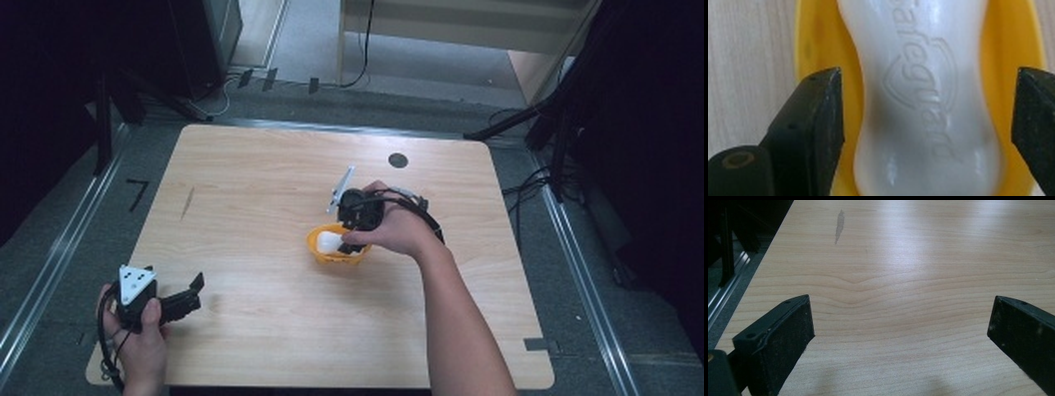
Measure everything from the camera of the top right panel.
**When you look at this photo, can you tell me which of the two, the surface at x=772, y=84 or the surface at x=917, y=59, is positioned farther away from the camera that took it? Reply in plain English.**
It would be the surface at x=772, y=84.

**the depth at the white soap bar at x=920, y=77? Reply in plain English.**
The depth is 9.5 centimetres.

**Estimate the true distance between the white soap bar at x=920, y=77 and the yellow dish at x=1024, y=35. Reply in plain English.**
It's about 5.0 centimetres.

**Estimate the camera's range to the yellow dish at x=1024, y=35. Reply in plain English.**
Estimated at 12.1 centimetres.

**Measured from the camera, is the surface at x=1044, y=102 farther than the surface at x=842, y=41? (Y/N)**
N

